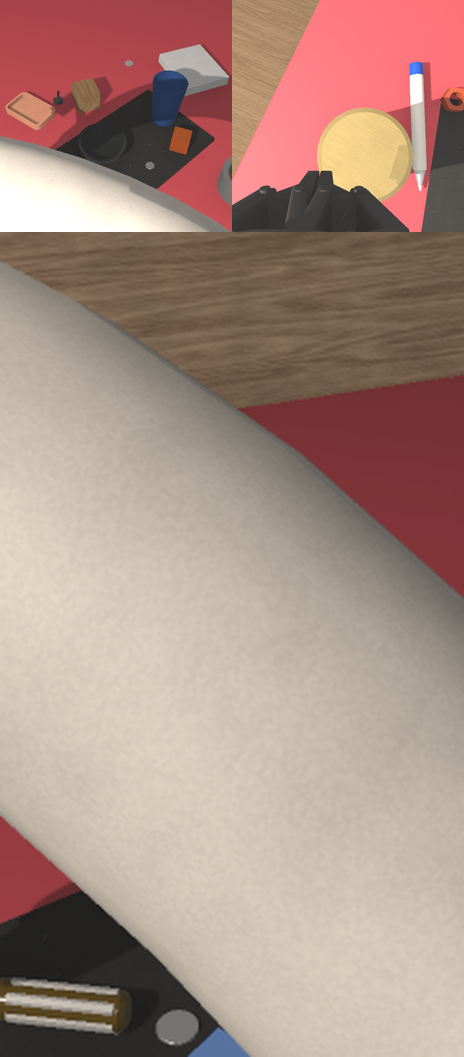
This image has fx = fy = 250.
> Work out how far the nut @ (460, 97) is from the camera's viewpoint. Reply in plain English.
Looking through the camera, the nut @ (460, 97) is about 29.5 cm away.
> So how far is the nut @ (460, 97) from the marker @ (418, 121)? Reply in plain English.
Measured point to point, the nut @ (460, 97) and the marker @ (418, 121) are 6.1 cm apart.
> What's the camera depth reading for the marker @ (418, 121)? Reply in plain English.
In camera coordinates, the marker @ (418, 121) has a depth of 28.6 cm.
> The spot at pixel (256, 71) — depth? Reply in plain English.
The distance between the lens and the spot at pixel (256, 71) is 107.7 cm.
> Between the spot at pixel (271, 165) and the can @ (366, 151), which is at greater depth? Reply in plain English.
Of the two, the spot at pixel (271, 165) and the can @ (366, 151), the farther is the spot at pixel (271, 165).
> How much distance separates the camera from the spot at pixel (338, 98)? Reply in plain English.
In camera coordinates, the spot at pixel (338, 98) has a depth of 30.8 cm.
